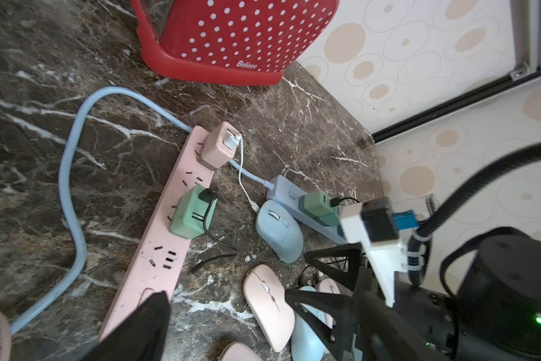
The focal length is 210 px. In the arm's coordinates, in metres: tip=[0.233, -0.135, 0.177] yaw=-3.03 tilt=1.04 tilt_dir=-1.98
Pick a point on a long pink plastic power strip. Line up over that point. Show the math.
Long pink plastic power strip: pixel (162, 255)
Going straight down, the gripper lands at: (154, 286)
Error right in the image ≈ -0.005 m, ignoring height (the point only appears right of the landing spot because of the viewpoint)
Error up in the image ≈ 0.029 m
Image right, in the arm's axes = (cos(yaw), sin(yaw)) = (cos(-3.03), sin(-3.03)) = (-0.994, -0.111)
Image up, in the arm's axes = (-sin(yaw), cos(yaw)) = (0.111, -0.994)
Move = error right × image right + error up × image up = -0.005 × (-0.994, -0.111) + 0.029 × (0.111, -0.994) = (0.008, -0.028) m
New position = tip + move = (0.233, -0.135) + (0.008, -0.028) = (0.241, -0.163) m
Distance to move = √(0.008² + (-0.028)²) = 0.029 m
Lined up to begin with (within 0.02 m)? 0.029 ≥ 0.02, so no
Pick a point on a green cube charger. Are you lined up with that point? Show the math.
Green cube charger: pixel (191, 214)
Going straight down, the gripper lands at: (154, 286)
Error right in the image ≈ 0.002 m
Error up in the image ≈ 0.059 m
Image right, in the arm's axes = (cos(yaw), sin(yaw)) = (cos(-3.03), sin(-3.03)) = (-0.994, -0.111)
Image up, in the arm's axes = (-sin(yaw), cos(yaw)) = (0.111, -0.994)
Move = error right × image right + error up × image up = 0.002 × (-0.994, -0.111) + 0.059 × (0.111, -0.994) = (0.005, -0.059) m
New position = tip + move = (0.233, -0.135) + (0.005, -0.059) = (0.238, -0.194) m
Distance to move = √(0.005² + (-0.059)²) = 0.059 m
Lined up (within 0.02 m)? 0.059 ≥ 0.02, so no
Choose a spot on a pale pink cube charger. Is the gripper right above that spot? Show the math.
Pale pink cube charger: pixel (219, 149)
Going straight down, the gripper lands at: (154, 286)
Error right in the image ≈ 0.026 m
Error up in the image ≈ 0.131 m
Image right, in the arm's axes = (cos(yaw), sin(yaw)) = (cos(-3.03), sin(-3.03)) = (-0.994, -0.111)
Image up, in the arm's axes = (-sin(yaw), cos(yaw)) = (0.111, -0.994)
Move = error right × image right + error up × image up = 0.026 × (-0.994, -0.111) + 0.131 × (0.111, -0.994) = (-0.011, -0.133) m
New position = tip + move = (0.233, -0.135) + (-0.011, -0.133) = (0.222, -0.268) m
Distance to move = √((-0.011)² + (-0.133)²) = 0.133 m
Lined up (within 0.02 m)? 0.133 ≥ 0.02, so no
